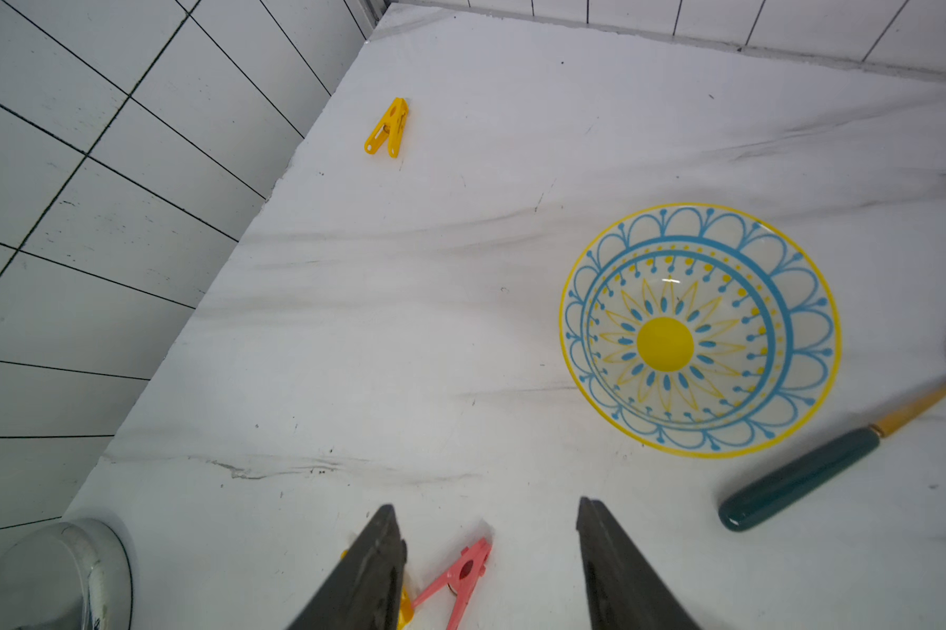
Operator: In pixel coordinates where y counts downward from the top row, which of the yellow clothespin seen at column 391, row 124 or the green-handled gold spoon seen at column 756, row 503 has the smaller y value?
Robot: the yellow clothespin
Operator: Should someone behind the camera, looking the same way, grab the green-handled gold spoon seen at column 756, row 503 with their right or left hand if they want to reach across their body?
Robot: left
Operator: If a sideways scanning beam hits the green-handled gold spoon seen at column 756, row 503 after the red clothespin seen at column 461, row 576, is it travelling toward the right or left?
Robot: right
